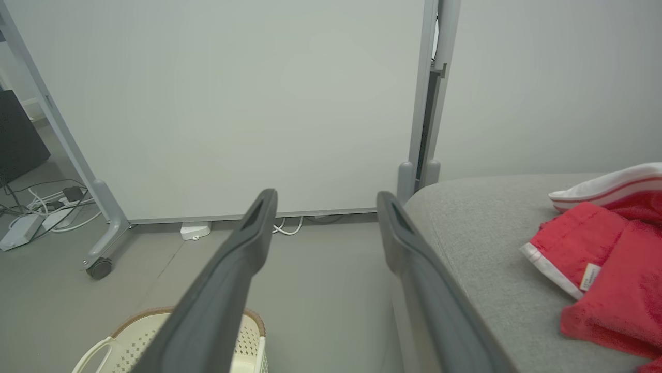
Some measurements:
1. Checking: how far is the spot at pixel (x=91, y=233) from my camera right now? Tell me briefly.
Somewhere near 92.4 cm.
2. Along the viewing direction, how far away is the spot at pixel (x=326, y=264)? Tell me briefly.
Somewhere near 74.3 cm.
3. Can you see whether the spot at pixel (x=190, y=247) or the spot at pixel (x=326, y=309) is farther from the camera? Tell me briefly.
The spot at pixel (x=190, y=247), by depth.
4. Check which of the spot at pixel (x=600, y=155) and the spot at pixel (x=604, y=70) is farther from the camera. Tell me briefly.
The spot at pixel (x=600, y=155), by depth.
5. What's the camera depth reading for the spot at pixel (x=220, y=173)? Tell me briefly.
Somewhere near 75.2 cm.
